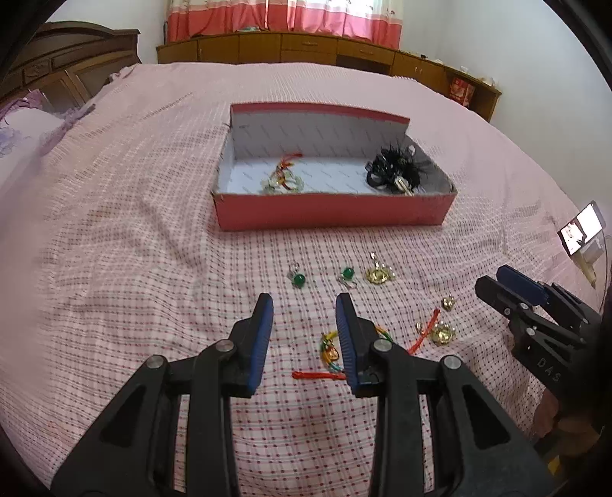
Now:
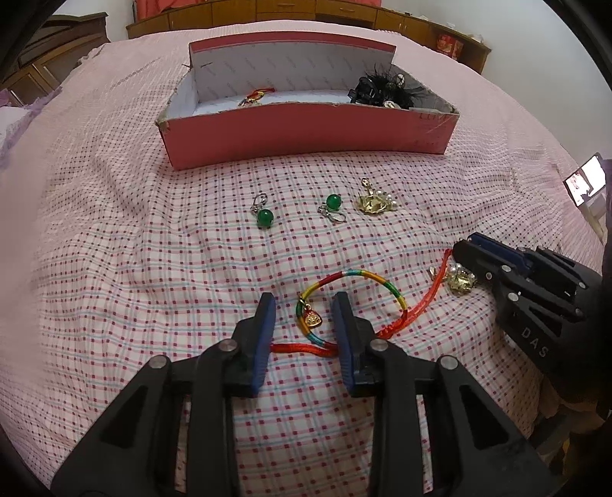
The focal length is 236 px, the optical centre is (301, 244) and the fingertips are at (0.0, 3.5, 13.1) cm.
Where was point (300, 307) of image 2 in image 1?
[324, 345]
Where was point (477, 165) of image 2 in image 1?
[471, 232]
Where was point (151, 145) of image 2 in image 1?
[197, 202]
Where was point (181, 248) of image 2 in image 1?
[233, 300]
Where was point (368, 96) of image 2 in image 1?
[382, 171]
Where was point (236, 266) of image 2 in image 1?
[276, 312]
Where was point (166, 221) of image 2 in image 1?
[220, 278]
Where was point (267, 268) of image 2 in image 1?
[300, 314]
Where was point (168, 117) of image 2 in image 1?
[221, 190]
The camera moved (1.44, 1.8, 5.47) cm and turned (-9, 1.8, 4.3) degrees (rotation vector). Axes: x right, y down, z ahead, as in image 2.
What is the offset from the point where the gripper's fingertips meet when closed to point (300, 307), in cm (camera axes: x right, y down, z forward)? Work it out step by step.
Same point in image 1: (324, 345)
Lens distortion: too large to triangulate
Estimated depth: about 10.7 cm
Right of the camera: about 0.0 cm
Down from the camera: about 3.0 cm
From the fingertips = (right, down, depth) - fingertips = (0.0, 3.0, 10.7) - (0.0, 3.5, 13.1) = (0.0, -0.5, -2.4) cm
If I closed now, would that point be between the fingertips? maybe
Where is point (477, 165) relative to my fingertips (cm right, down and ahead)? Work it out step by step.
Same point in image 1: (471, 232)
Lens distortion: too large to triangulate
Estimated depth: about 20.6 cm
Right of the camera: about 20.6 cm
Down from the camera: about -9.3 cm
From the fingertips = (right, down, depth) - fingertips = (20.6, -9.3, 20.6) - (0.0, 3.5, 13.1) = (20.6, -12.8, 7.5) cm
If I closed now, would that point be between the fingertips? no
